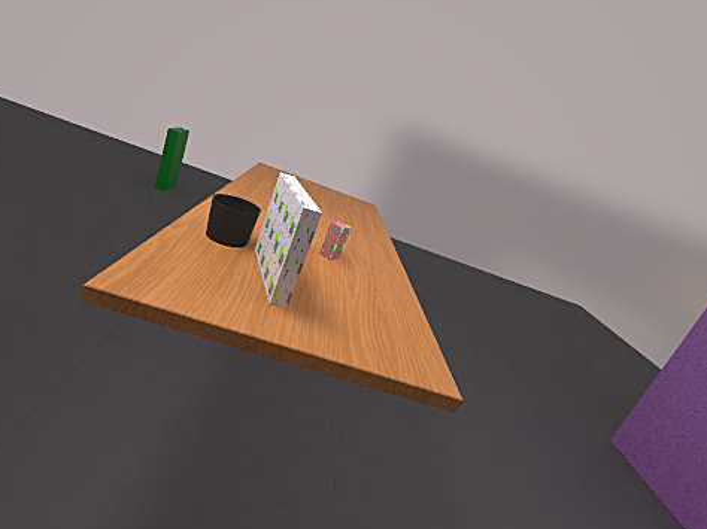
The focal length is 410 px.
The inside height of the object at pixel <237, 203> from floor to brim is 8 cm.
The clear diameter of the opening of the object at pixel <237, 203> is 11 cm.
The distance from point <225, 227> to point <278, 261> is 21 cm.
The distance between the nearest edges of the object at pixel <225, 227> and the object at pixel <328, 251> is 20 cm.
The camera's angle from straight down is 72°.
